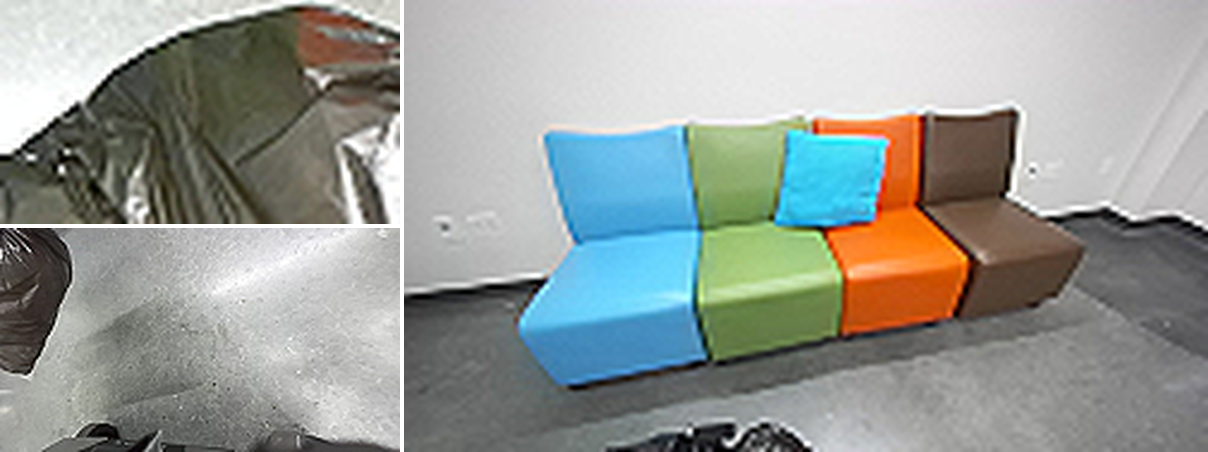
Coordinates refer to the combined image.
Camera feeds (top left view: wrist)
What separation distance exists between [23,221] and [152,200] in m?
0.039

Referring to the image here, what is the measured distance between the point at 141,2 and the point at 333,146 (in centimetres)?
59.4

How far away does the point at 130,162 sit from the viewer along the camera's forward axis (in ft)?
0.457

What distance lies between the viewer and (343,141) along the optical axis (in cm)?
12.2

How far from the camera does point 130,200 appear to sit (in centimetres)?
13.4

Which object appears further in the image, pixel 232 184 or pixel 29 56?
pixel 29 56

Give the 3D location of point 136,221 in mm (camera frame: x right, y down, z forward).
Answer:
(-18, 30, 131)

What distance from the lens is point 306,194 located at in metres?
0.117

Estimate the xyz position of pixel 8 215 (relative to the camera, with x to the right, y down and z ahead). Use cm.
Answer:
(-5.6, 3.1, 14.3)

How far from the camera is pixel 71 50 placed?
62.5 cm

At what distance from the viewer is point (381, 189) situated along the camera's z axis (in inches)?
4.60

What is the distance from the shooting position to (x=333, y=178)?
11.8 cm

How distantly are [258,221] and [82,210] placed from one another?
5.2 cm

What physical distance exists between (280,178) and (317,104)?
0.076 ft

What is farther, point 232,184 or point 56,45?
point 56,45

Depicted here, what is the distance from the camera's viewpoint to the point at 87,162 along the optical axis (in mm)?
149
